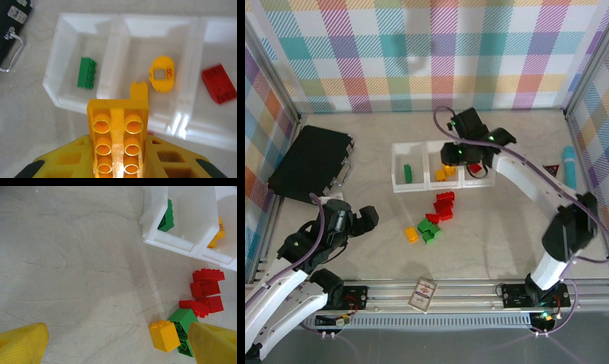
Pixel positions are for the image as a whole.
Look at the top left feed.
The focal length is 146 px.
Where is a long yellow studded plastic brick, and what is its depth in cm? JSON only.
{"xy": [118, 126], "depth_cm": 7.8}
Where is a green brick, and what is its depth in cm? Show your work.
Pixel: (87, 73)
Edge pixels: (85, 88), (89, 57)
Size in pixels = sqrt((89 - 85)^2 + (88 - 57)^2) = 31 px
Real size: about 6.2 cm
Distance = focal length * real size / size in pixels = 146 * 6.2 / 31 = 29.2 cm
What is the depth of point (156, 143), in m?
0.080
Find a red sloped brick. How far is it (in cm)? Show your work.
Pixel: (218, 83)
Edge pixels: (209, 67), (227, 101)
Size in pixels = sqrt((227 - 209)^2 + (101 - 67)^2) = 38 px
Real size: about 6.1 cm
Distance = focal length * real size / size in pixels = 146 * 6.1 / 38 = 23.4 cm
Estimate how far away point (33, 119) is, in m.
0.359
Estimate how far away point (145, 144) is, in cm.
7.8
